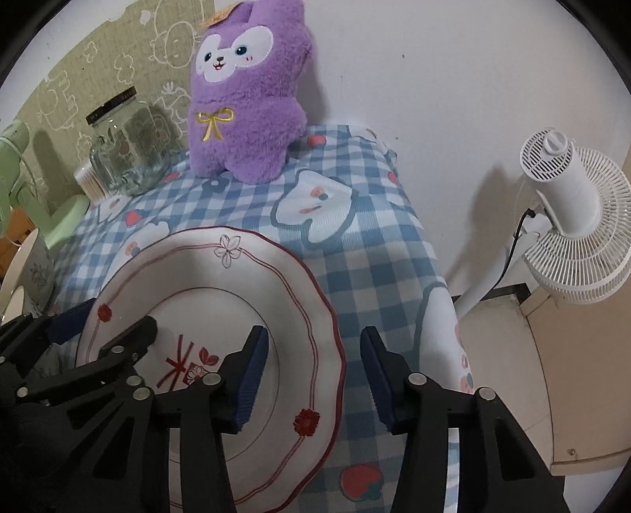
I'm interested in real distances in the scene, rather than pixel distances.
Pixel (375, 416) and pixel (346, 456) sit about 26 mm from each other.
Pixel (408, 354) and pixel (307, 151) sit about 231 mm from each other.
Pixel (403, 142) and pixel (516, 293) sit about 1040 mm from each other.
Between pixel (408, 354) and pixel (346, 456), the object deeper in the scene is pixel (408, 354).
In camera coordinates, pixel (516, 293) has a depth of 861 mm.
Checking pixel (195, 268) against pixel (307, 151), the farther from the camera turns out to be pixel (307, 151).
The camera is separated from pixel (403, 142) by 323 mm.
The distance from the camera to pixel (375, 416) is 108 mm.
